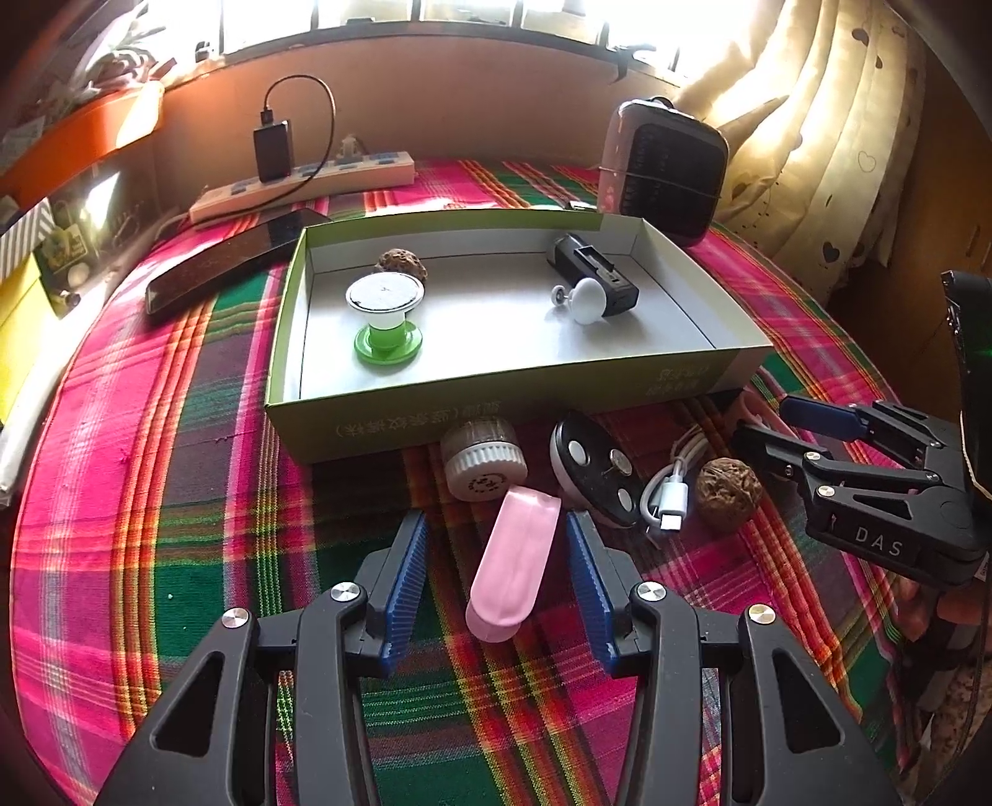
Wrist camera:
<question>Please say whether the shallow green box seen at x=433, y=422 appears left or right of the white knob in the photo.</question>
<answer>Left.</answer>
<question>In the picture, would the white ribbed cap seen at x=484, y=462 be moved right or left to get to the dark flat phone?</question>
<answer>Left.</answer>
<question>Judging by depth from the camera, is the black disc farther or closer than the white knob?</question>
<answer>Closer.</answer>
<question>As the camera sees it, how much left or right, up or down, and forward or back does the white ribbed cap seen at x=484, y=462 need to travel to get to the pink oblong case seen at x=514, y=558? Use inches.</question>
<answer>Right 0.3 inches / down 1.0 inches / back 0.6 inches.</answer>
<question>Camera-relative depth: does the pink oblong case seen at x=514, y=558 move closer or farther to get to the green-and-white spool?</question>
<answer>Farther.</answer>
